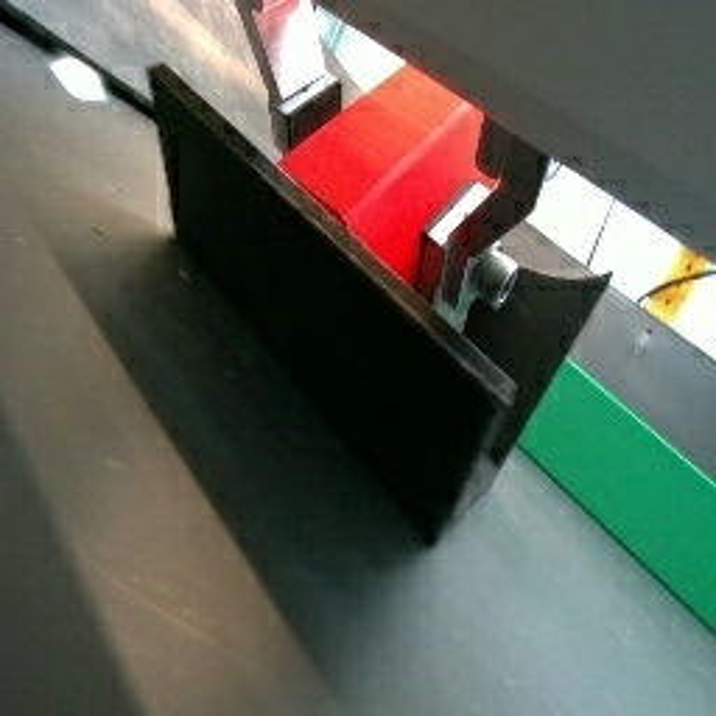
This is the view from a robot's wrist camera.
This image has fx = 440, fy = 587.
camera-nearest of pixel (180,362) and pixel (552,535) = Pixel (180,362)
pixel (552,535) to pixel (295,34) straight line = 170mm
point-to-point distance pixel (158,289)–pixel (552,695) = 120mm
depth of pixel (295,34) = 129mm
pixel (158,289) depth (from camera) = 118mm
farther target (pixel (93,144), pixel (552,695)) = Pixel (93,144)
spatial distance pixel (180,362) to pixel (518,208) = 80mm
